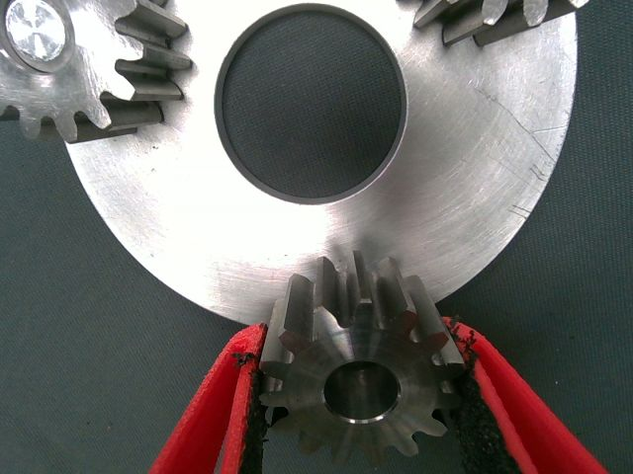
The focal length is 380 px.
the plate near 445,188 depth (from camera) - 4.2 inches
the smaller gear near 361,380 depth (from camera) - 3.2 inches
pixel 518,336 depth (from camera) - 5.1 inches
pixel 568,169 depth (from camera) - 4.3 inches
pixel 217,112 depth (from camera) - 4.0 inches
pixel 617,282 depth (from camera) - 4.8 inches
